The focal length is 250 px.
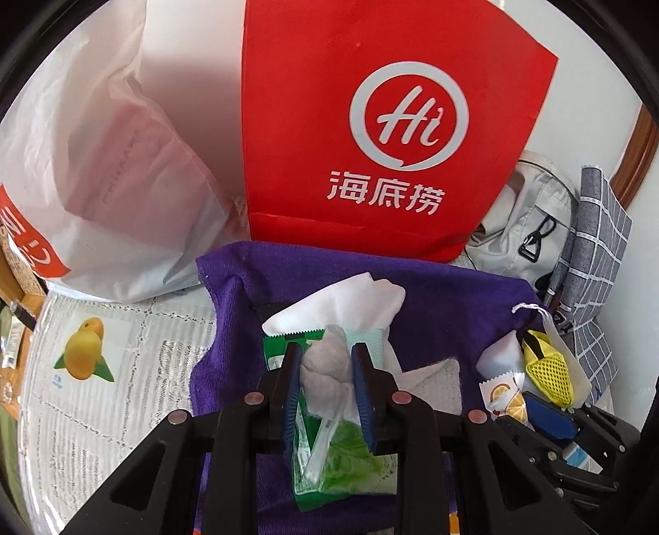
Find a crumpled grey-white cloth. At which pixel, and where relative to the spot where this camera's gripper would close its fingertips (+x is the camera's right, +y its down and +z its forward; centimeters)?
(325, 371), offset (0.0, 0.8, -0.7)

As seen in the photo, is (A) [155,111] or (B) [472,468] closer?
(B) [472,468]

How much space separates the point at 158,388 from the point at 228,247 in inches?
5.07

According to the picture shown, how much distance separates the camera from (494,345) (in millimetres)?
198

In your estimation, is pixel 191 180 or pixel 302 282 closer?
pixel 191 180

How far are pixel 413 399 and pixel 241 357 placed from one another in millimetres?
121

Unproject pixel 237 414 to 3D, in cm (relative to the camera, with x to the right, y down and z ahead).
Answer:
(-2.8, 4.0, 6.9)

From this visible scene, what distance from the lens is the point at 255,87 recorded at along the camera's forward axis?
11.7 cm

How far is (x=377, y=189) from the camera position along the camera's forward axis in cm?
18.5

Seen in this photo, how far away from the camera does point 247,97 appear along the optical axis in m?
0.123

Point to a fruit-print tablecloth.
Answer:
[103, 371]

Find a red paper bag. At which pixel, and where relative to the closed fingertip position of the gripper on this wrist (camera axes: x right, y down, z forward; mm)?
(371, 123), offset (30, -142, 10)

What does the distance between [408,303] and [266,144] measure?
0.611ft

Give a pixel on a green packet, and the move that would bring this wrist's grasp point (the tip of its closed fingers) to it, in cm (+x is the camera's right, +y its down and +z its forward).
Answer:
(346, 457), offset (1.1, 5.6, -1.8)

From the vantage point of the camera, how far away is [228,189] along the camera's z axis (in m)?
0.223

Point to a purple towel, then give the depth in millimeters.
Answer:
(449,304), 241 millimeters

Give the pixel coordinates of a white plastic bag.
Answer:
[115,173]

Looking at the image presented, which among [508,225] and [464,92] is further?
[508,225]

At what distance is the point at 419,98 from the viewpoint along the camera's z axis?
12.2 cm

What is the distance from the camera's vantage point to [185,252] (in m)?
0.180

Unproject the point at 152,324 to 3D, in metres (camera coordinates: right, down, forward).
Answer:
(-0.153, 0.034, 0.184)

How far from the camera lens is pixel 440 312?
235 millimetres

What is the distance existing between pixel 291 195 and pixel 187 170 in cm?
8.6
